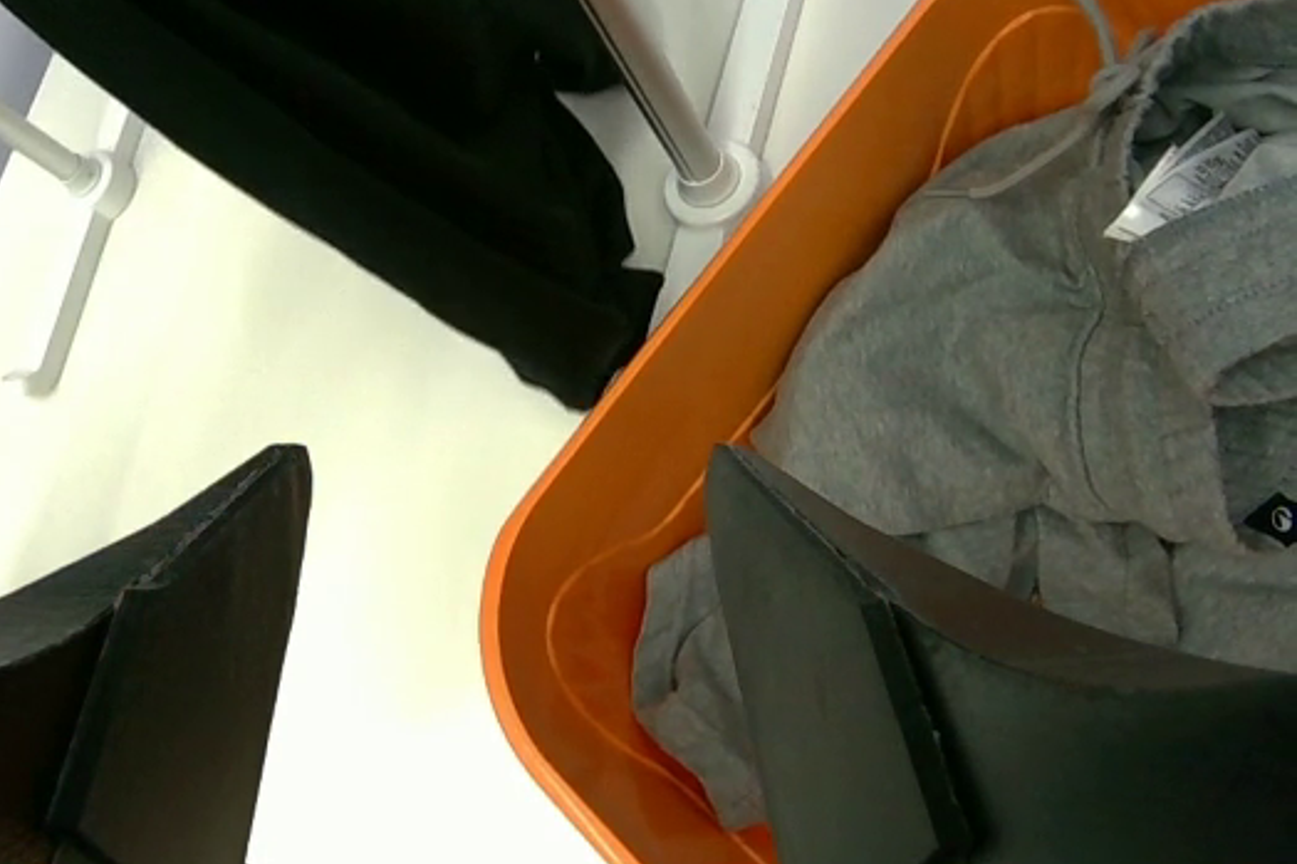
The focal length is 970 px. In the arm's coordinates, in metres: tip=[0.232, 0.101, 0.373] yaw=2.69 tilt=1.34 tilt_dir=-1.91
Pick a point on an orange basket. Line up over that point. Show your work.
Orange basket: at (568, 553)
Going straight down, the gripper lands at: (840, 681)
Gap right in the image ≈ -0.082 m
Gap up in the image ≈ 0.040 m
Image right, in the arm's axes = (cos(yaw), sin(yaw)) = (cos(2.69), sin(2.69)) = (-0.900, 0.436)
Image up, in the arm's axes = (-sin(yaw), cos(yaw)) = (-0.436, -0.900)
Move = gap right × image right + gap up × image up = -0.082 × (-0.900, 0.436) + 0.040 × (-0.436, -0.900) = (0.056, -0.072) m
New position = tip + move = (0.232, 0.101) + (0.056, -0.072) = (0.288, 0.029) m
Distance to move = √(0.056² + (-0.072)²) = 0.091 m
Lined up to begin with (within 0.02 m)? 0.091 ≥ 0.02, so no
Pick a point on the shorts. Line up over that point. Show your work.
Shorts: at (285, 8)
Going straight down, the gripper lands at: (840, 681)
Gap right in the image ≈ -0.142 m
Gap up in the image ≈ 0.232 m
Image right, in the arm's axes = (cos(yaw), sin(yaw)) = (cos(2.69), sin(2.69)) = (-0.900, 0.436)
Image up, in the arm's axes = (-sin(yaw), cos(yaw)) = (-0.436, -0.900)
Move = gap right × image right + gap up × image up = -0.142 × (-0.900, 0.436) + 0.232 × (-0.436, -0.900) = (0.027, -0.271) m
New position = tip + move = (0.232, 0.101) + (0.027, -0.271) = (0.259, -0.170) m
Distance to move = √(0.027² + (-0.271)²) = 0.272 m
Lined up to begin with (within 0.02 m)? 0.272 ≥ 0.02, so no
